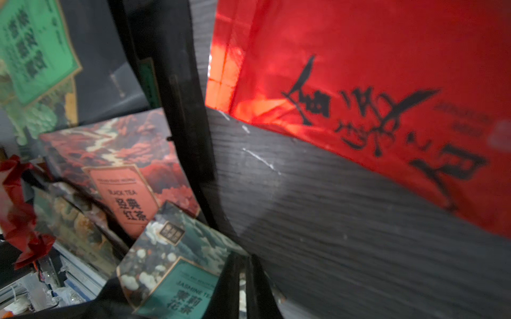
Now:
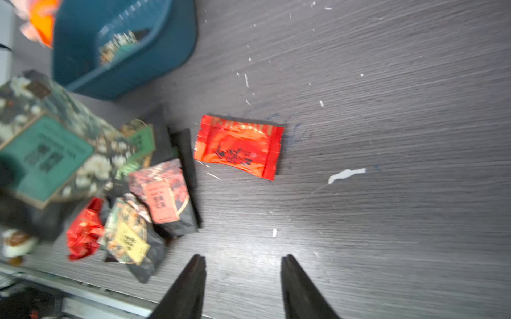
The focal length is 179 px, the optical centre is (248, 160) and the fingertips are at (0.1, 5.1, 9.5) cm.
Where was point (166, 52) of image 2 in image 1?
out of view
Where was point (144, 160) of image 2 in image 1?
[64, 104]
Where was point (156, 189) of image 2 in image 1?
[118, 183]
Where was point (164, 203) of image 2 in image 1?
[142, 213]
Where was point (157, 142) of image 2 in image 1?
[81, 43]
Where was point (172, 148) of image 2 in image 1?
[136, 67]
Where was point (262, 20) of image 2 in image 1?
out of view
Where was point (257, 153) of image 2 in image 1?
out of view
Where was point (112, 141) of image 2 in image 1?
out of view
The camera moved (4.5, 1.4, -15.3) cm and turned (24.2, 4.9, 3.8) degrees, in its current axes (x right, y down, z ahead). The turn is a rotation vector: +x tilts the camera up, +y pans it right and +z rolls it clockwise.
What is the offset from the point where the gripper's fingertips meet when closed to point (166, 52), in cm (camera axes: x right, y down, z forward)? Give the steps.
Match in image 1: out of view, so can't triangulate
Estimated depth ≈ 22.3 cm
Right of the camera ≈ -10.2 cm
Down from the camera ≈ -12.6 cm
From the fingertips = (right, down, depth) − fingertips = (-10.2, -12.6, 22.3) − (0.1, 5.1, 9.5) = (-10.3, -17.7, 12.8) cm
Would the fingertips close on that exact spot? no
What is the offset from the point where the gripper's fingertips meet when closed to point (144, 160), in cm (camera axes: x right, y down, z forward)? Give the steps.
Match in image 1: (64, 104)
Lens distortion: small
Corrected for the turn = (64, 104) rotated by (-24.2, -4.9, -3.8) degrees = (35, 193)
Shift in x = 35 − 144 = -109 px
Pixels from centre = 35 − 248 = -213 px
Depth = (focal length × move right − pixels from centre × move ahead) ÷ shift = (179 × 4.5 − (-213) × (-15.3)) ÷ (-109) = (805.5 − 3258.9) ÷ (-109) = -2453.4 ÷ (-109) = 22.5 cm
Right of the camera = (x − centre x) × depth ÷ focal length = (144 − 248) × 22.5 ÷ 179 = -13.1 cm
Down from the camera = (y − centre y) × depth ÷ focal length = (160 − 160) × 22.5 ÷ 179 = 0.0 cm
From the fingertips = (right, down, depth) − fingertips = (-13.1, 0.0, 22.5) − (0.1, 5.1, 9.5) = (-13.2, -5.1, 13.0) cm
Would the fingertips close on that exact spot? no
